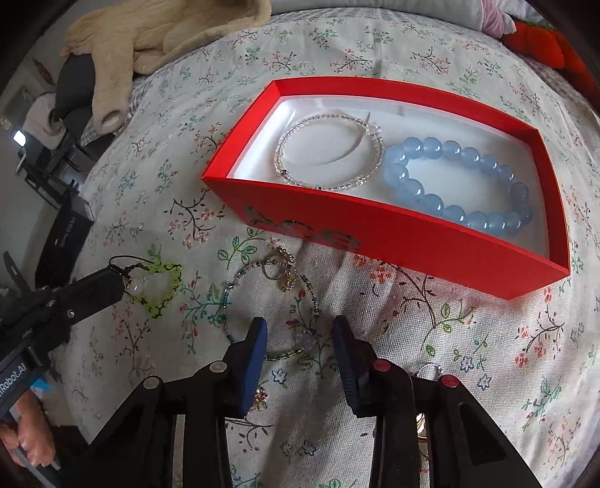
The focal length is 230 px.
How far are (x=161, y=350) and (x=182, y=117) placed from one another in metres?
0.283

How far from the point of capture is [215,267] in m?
0.149

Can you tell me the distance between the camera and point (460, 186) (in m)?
0.084

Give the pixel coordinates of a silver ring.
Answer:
(428, 369)

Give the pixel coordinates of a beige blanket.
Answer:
(149, 33)

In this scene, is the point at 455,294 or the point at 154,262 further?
the point at 154,262

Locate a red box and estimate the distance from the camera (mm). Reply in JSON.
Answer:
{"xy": [412, 240], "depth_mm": 85}

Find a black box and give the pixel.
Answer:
(63, 240)

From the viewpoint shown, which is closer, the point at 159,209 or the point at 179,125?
the point at 159,209

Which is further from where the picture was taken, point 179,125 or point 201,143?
point 179,125

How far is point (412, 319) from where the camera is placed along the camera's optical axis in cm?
10.5

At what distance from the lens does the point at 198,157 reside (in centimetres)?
19.3

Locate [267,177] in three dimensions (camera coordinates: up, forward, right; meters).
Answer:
(0.047, 0.119, -0.018)

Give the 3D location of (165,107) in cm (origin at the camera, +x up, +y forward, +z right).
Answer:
(28.0, 29.1, -24.1)

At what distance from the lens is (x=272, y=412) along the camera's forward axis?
0.372 feet

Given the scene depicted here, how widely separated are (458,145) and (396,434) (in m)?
0.125

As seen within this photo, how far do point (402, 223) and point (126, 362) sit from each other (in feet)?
0.711

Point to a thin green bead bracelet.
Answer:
[313, 296]

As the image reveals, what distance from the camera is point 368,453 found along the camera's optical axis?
87mm

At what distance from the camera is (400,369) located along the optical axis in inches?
2.94

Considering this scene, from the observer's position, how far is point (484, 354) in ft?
0.294

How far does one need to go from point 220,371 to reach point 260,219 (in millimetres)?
87

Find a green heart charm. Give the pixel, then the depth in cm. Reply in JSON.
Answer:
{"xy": [161, 289], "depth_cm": 15.7}
